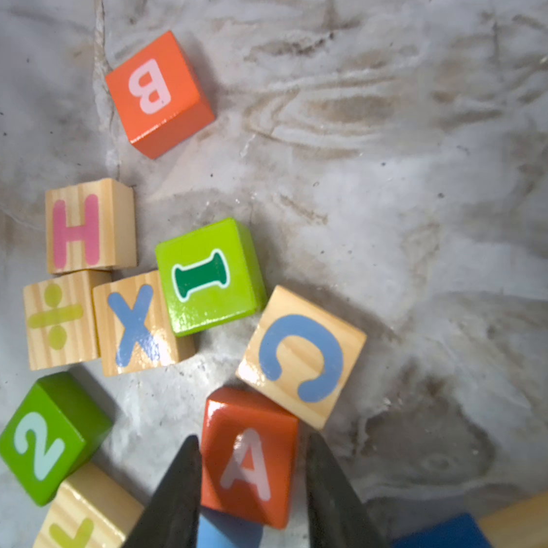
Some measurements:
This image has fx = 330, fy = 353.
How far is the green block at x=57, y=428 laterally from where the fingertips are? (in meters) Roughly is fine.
left 0.07

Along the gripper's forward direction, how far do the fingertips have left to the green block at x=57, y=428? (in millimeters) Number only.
15

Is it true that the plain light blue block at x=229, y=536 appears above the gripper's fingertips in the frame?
no

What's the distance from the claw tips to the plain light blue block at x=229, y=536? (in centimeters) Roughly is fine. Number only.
3

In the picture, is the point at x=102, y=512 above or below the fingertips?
below

